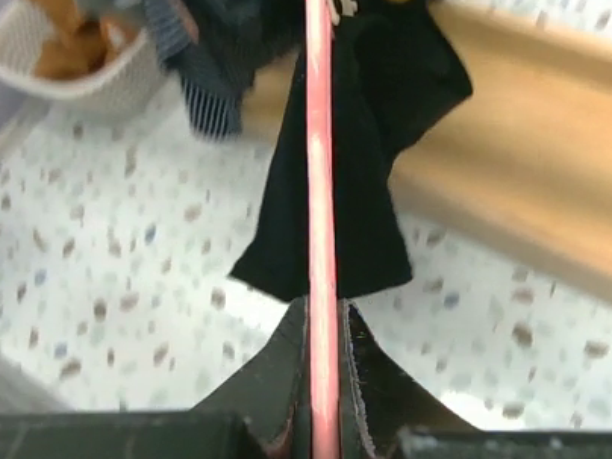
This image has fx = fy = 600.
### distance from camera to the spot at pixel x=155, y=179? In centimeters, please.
72.0 centimeters

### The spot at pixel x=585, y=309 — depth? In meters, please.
0.527 meters

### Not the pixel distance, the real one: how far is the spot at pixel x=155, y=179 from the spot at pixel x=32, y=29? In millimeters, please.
300 millimeters

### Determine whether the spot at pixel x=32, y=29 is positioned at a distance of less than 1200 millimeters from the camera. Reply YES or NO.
YES

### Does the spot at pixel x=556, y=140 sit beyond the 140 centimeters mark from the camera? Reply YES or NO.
NO

